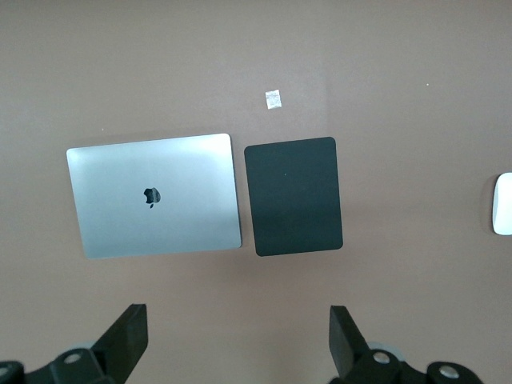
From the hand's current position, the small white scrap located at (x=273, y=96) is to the right.
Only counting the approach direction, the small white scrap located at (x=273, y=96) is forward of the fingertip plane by 39 centimetres.
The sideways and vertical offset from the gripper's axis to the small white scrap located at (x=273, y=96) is 4 centimetres to the right and 20 centimetres up.
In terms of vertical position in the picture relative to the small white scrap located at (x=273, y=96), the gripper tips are further down.
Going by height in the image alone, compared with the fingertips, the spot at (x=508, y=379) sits lower.
